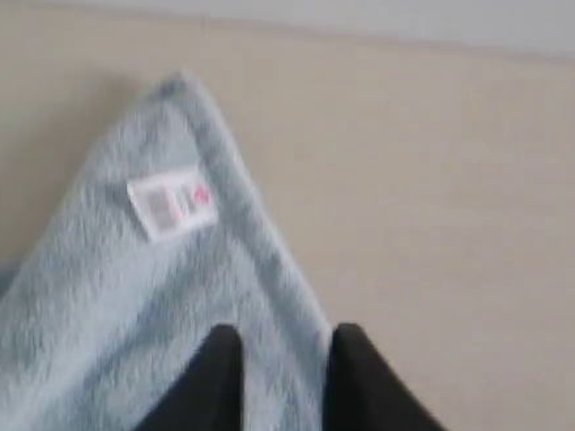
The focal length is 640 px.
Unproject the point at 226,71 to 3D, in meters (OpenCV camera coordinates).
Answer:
(-0.035, -0.083, 0.367)

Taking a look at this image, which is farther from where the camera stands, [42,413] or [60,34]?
[60,34]

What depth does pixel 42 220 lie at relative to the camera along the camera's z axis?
0.312 metres

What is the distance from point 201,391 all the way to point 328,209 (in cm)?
24.9

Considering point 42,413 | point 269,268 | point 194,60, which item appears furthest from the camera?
point 194,60

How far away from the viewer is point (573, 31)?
40.6cm

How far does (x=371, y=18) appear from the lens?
1.294 ft

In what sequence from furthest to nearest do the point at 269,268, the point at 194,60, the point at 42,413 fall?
1. the point at 194,60
2. the point at 269,268
3. the point at 42,413

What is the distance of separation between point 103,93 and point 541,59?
267mm

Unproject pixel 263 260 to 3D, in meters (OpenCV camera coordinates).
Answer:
(-0.012, 0.022, 0.317)

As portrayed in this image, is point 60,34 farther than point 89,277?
Yes

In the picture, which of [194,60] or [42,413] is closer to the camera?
[42,413]

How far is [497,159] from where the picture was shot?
0.364 meters

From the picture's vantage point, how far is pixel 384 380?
0.094m

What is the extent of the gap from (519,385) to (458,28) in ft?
0.721

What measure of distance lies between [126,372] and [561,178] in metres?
0.255

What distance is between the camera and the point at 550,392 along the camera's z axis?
309 millimetres

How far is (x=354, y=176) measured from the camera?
34.7cm

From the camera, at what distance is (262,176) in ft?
1.111

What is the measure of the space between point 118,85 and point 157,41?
3.8 centimetres

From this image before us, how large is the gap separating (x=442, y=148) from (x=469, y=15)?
9.2 cm

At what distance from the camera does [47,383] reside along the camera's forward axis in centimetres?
27.5

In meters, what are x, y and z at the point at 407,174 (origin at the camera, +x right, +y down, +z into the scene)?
(0.066, -0.023, 0.352)
